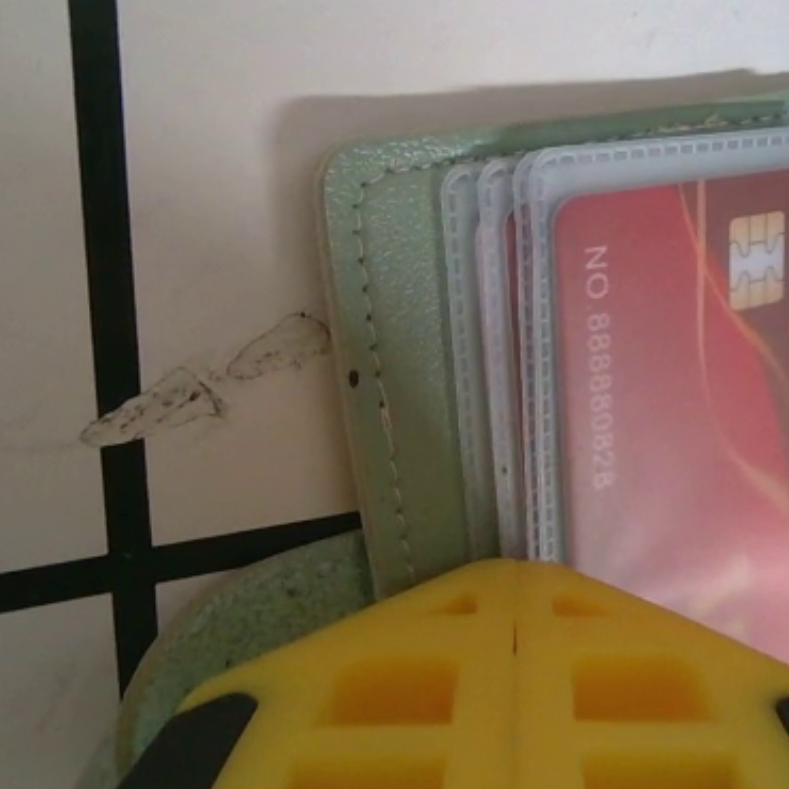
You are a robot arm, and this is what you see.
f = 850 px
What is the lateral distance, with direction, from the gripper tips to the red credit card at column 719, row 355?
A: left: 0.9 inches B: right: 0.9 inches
B: right: 0.9 inches
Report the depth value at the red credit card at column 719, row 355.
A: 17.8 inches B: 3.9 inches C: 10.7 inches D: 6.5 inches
B: 3.9 inches
